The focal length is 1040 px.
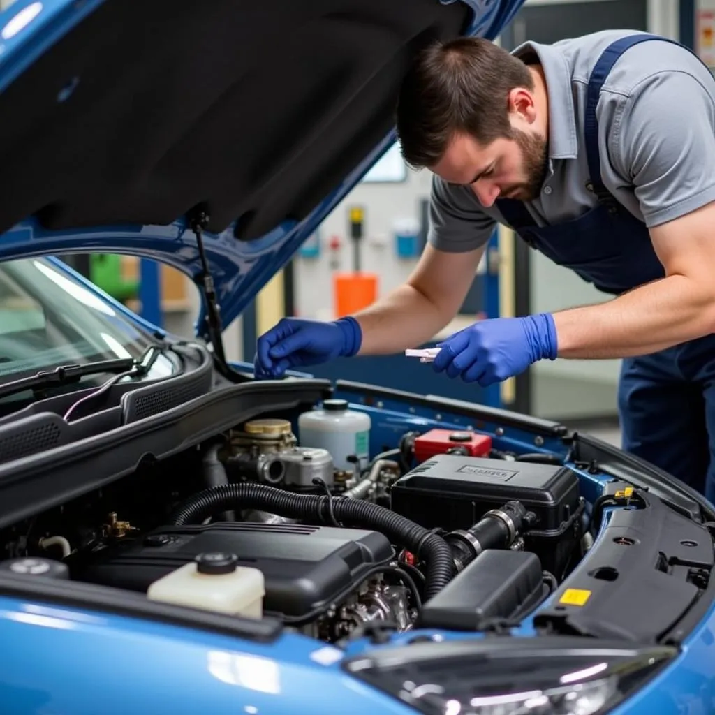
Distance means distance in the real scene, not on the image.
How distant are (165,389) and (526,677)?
0.94 meters

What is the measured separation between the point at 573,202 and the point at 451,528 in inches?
30.1

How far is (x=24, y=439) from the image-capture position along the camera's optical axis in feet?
5.03

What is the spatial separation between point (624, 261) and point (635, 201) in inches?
8.1

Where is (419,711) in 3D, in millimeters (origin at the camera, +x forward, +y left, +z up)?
(1109, -66, -378)

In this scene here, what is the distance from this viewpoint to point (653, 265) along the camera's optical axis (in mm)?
2270

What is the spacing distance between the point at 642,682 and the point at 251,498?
0.81 m

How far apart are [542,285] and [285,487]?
4289 mm

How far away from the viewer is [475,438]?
2.21 meters

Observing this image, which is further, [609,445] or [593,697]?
[609,445]

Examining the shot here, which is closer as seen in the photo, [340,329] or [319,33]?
[319,33]

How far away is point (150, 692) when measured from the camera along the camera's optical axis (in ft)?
3.76

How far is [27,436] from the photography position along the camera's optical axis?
154cm

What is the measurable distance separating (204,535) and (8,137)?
0.66 metres

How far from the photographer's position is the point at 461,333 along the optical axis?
2.01 metres

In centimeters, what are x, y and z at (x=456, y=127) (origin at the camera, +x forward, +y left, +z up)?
(198, -19, 44)

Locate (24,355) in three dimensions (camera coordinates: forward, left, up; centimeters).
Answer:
(190, 61, 0)

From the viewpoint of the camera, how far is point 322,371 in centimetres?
518

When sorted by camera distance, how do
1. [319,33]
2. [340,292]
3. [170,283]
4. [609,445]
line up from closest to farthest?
[319,33] → [609,445] → [340,292] → [170,283]

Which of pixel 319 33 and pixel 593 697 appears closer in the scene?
pixel 593 697

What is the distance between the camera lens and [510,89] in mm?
2023

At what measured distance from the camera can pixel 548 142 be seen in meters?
2.12

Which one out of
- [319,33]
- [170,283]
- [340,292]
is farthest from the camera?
[170,283]
